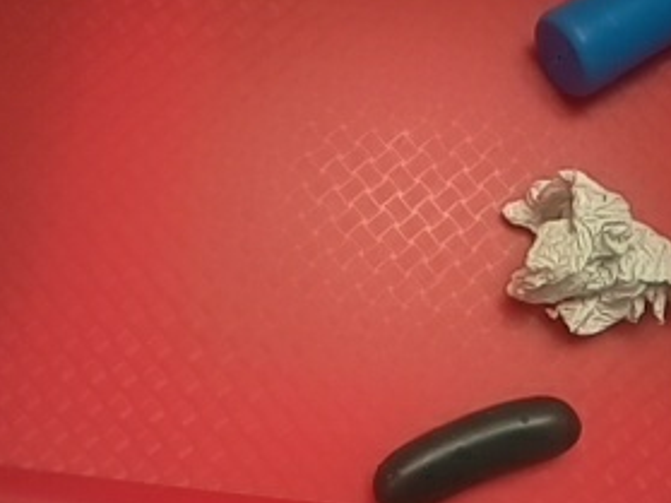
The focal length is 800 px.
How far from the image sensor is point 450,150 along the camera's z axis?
11.86 inches

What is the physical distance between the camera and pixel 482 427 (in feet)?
0.868

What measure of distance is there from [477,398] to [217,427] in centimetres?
9.5

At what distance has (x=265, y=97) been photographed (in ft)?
1.010

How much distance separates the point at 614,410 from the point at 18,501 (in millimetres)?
215

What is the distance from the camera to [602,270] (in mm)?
268

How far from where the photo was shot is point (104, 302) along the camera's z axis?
0.294 m

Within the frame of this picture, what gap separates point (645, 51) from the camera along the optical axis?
0.291 meters

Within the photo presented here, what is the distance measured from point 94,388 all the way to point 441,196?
5.74 inches

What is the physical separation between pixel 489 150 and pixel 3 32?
0.194 meters

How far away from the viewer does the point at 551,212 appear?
283mm

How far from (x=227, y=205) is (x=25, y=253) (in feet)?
0.256

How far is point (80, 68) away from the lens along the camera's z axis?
0.313m

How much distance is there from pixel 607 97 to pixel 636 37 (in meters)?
0.025

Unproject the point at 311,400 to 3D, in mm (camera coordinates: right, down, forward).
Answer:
(-9, 54, 285)

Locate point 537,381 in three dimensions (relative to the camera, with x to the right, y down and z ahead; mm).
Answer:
(73, 46, 283)

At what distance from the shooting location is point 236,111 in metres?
0.307

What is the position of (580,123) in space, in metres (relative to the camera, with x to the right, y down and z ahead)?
(0.092, -0.048, 0.302)
